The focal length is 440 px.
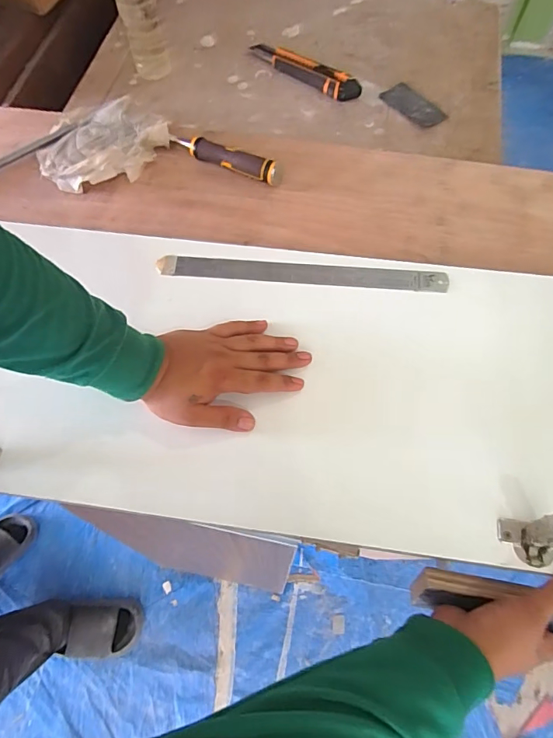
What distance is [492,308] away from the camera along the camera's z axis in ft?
1.62

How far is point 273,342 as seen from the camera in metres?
0.46

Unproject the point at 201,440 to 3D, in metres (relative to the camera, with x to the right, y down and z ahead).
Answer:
(-0.075, 0.072, 0.438)

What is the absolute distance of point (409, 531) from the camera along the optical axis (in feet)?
1.32

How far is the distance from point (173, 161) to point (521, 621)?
66.2 cm

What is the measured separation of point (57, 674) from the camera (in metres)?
1.02

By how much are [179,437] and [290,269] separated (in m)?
0.23

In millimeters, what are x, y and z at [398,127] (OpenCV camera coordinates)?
(180, -359, 651)

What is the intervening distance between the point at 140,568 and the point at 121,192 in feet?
2.98

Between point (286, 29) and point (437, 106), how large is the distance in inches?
12.03

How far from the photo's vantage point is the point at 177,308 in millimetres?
496

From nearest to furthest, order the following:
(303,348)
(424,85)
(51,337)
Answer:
(51,337)
(303,348)
(424,85)

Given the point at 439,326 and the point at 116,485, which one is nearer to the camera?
the point at 116,485

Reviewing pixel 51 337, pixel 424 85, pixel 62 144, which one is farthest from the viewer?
pixel 424 85

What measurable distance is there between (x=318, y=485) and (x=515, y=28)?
2.23 meters

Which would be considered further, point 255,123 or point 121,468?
point 255,123

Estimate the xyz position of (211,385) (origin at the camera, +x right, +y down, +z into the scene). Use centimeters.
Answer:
(-6.2, 1.6, 41.8)

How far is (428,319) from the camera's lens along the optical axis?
1.604 ft

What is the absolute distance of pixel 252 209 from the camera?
58.3 cm

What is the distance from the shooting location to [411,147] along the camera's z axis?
629 millimetres

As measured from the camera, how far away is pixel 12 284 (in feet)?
1.01

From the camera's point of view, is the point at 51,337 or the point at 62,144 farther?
the point at 62,144

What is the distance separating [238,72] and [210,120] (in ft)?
0.41
